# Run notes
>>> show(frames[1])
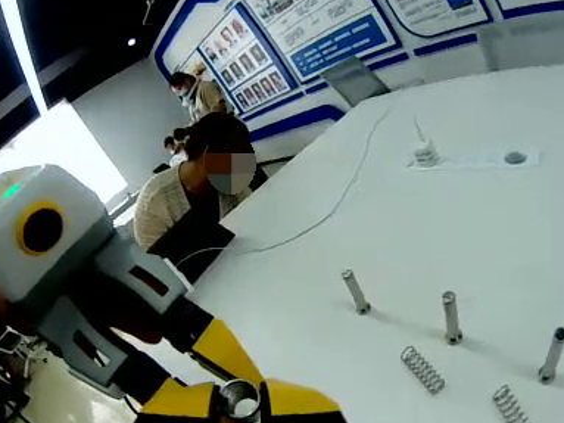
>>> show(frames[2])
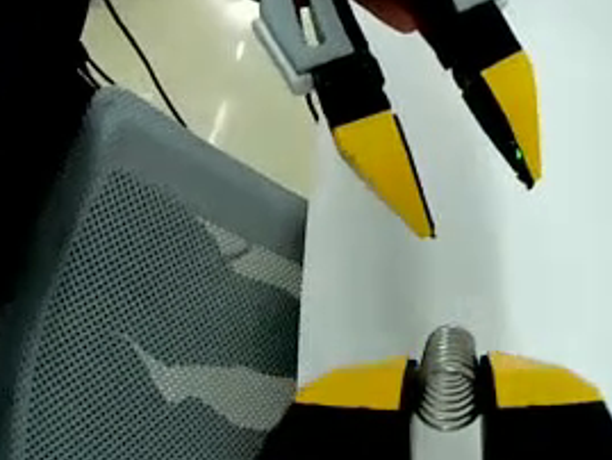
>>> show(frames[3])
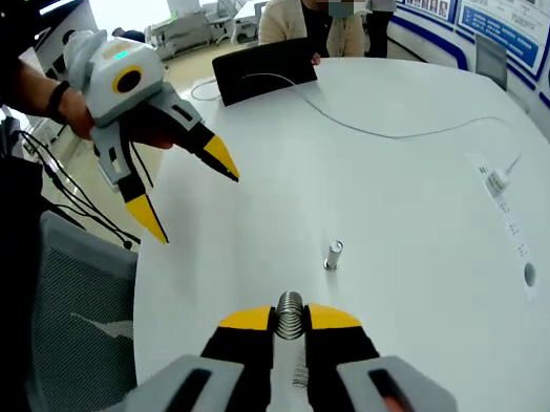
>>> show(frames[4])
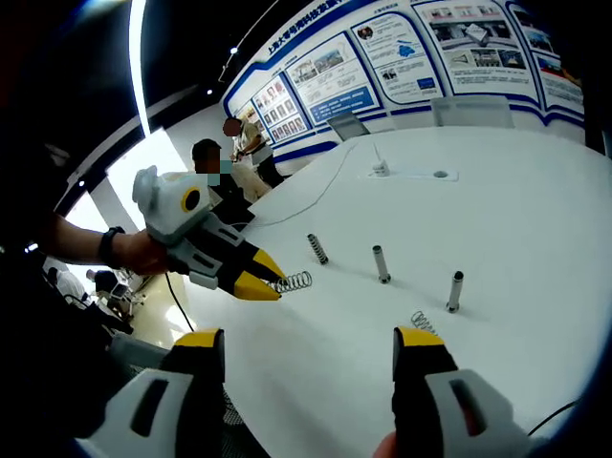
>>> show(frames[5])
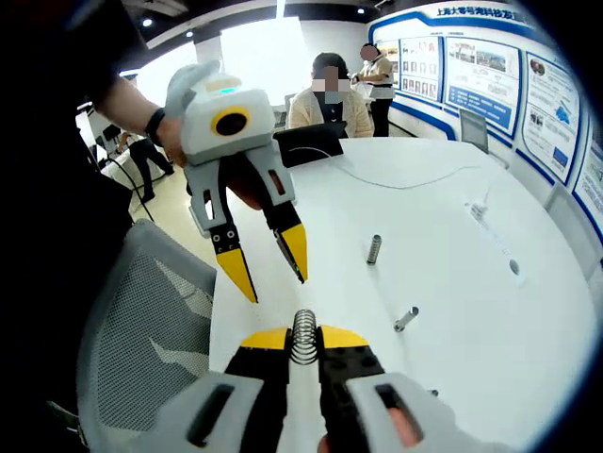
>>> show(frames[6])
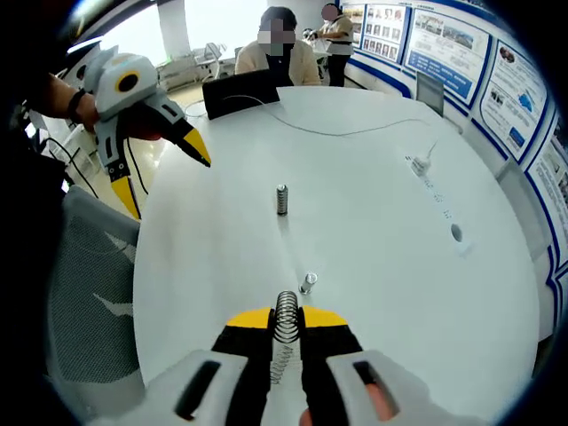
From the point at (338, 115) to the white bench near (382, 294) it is 0.5 m.
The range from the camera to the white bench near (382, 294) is 0.2 m.
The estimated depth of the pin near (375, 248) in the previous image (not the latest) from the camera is 0.3 m.
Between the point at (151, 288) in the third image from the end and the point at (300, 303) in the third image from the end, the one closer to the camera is the point at (300, 303) in the third image from the end.
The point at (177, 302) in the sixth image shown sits 0.2 m from the camera.
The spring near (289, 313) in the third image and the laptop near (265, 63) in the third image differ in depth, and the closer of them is the spring.
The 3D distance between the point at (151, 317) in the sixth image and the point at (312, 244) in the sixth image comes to 0.3 m.
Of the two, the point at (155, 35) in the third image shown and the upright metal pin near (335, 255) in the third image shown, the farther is the point at (155, 35) in the third image shown.
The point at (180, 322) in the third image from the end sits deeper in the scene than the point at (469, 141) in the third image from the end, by 1.2 m.
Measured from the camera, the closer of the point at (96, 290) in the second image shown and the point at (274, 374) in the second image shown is the point at (96, 290) in the second image shown.
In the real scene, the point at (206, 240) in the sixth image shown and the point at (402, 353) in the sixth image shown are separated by 0.3 m, point to point.
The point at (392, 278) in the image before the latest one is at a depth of 0.3 m.
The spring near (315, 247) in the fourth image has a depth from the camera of 0.3 m.
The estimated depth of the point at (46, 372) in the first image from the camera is 2.3 m.
